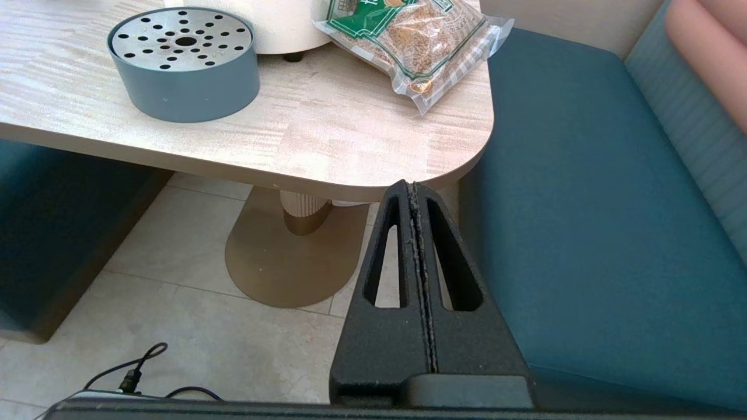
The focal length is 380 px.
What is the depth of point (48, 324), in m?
0.85
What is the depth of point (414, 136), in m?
0.36
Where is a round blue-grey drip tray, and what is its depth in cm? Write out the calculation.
Location: (180, 47)
Endpoints: (119, 72), (255, 56)
Apparent size = sqrt((255 - 119)^2 + (72 - 56)^2) = 137 px
True size: about 11.3 cm
Depth = focal length * true size / apparent size = 380 * 11.3 / 137 = 31.3 cm
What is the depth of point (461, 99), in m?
0.41
